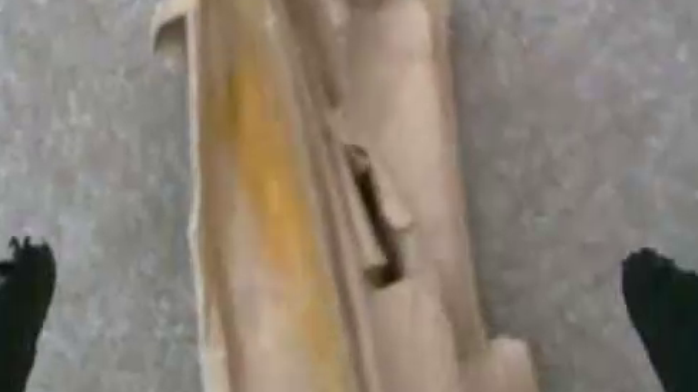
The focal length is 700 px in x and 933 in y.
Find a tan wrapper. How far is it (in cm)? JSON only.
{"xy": [342, 328], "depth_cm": 17.3}
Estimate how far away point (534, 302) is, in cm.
20.7
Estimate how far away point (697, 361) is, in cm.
10.6
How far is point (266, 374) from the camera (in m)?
0.182
